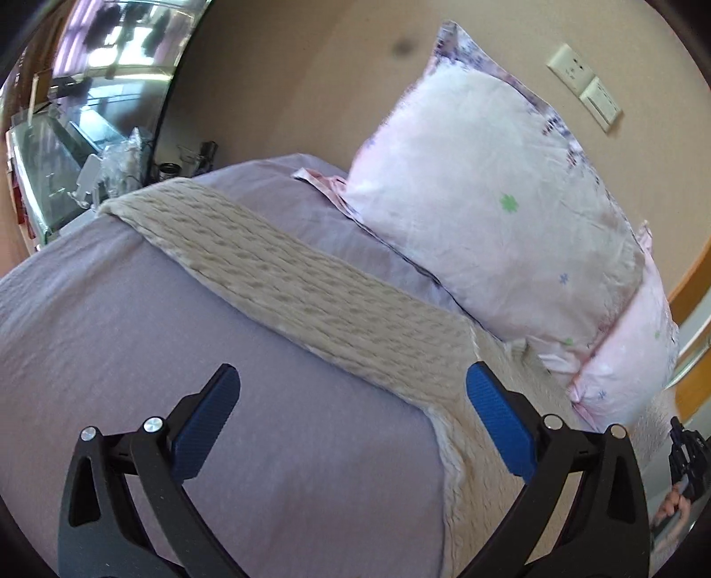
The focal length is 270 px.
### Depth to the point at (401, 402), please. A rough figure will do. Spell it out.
one hundred ninety-seven millimetres

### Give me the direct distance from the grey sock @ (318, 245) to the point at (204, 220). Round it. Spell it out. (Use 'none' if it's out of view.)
none

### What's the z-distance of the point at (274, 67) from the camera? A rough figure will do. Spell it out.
four hundred fifteen millimetres

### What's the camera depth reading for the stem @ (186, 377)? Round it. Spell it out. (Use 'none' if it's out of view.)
none

